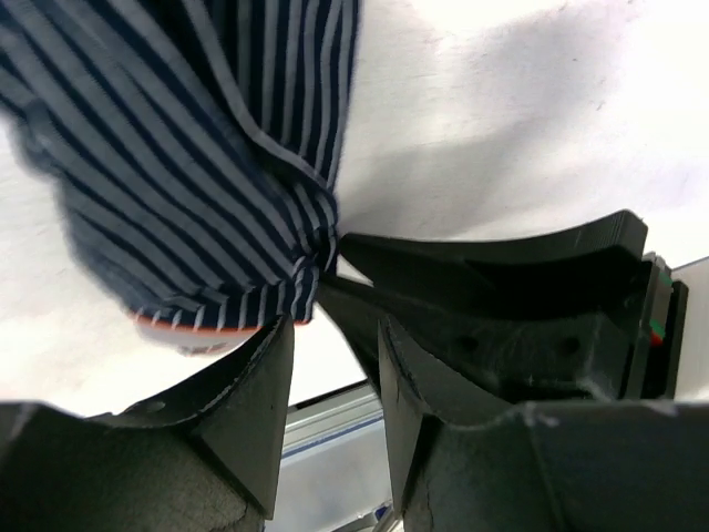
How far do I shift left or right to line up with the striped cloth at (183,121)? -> 2 inches to the left
